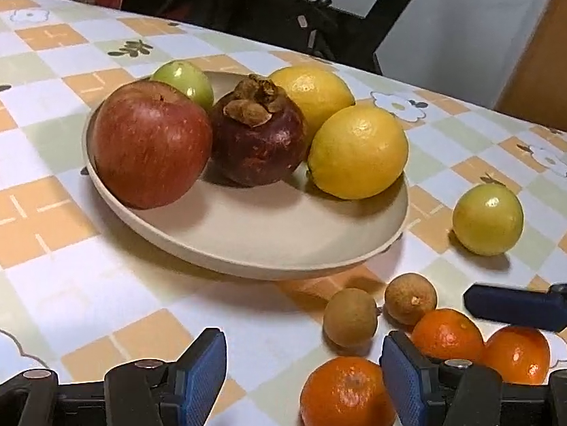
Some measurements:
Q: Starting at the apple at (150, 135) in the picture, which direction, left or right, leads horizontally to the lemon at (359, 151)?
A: right
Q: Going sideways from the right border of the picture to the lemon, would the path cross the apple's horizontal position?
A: no
